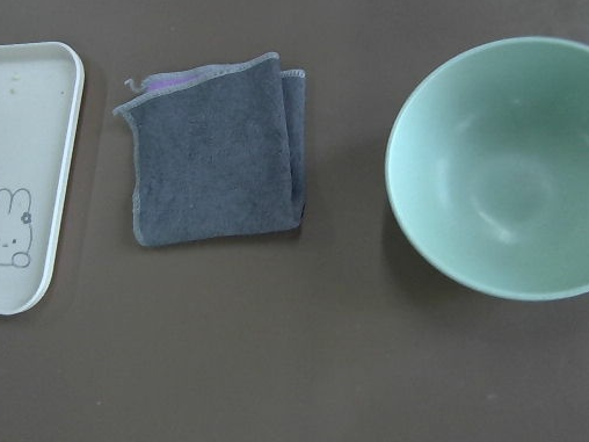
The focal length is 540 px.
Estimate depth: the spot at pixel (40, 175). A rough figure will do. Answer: 43cm
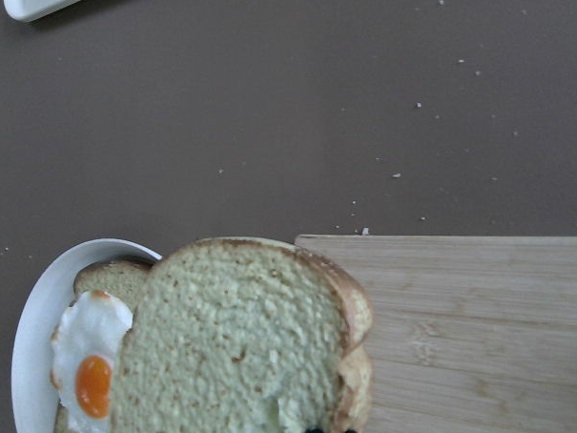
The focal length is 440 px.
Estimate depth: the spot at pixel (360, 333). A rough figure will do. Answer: 12cm
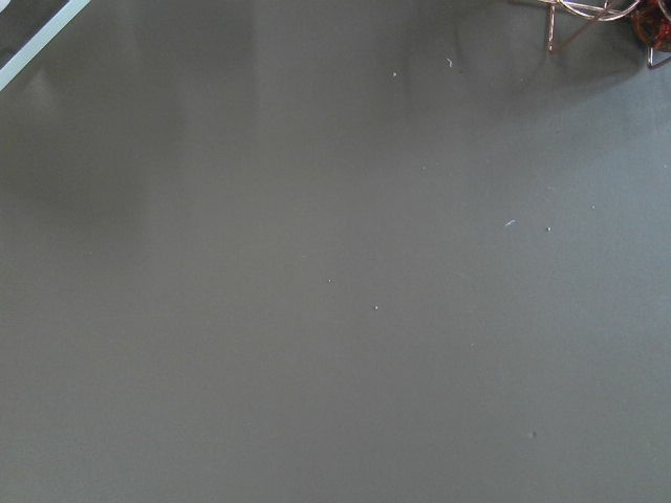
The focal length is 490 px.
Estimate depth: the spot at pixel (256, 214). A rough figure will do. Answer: 37cm
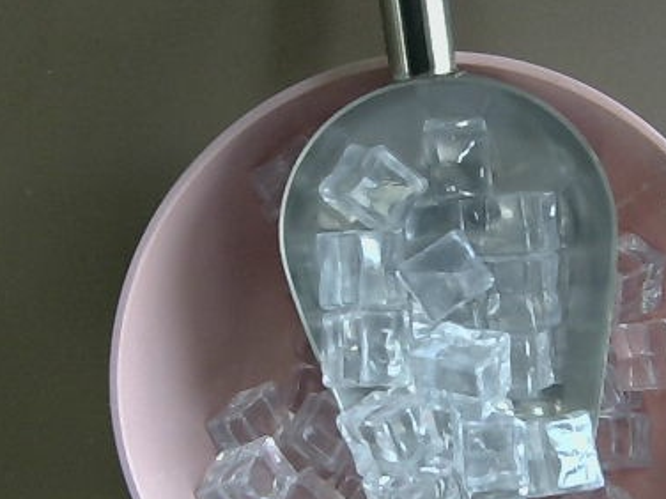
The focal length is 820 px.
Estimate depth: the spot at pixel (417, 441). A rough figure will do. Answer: 25cm
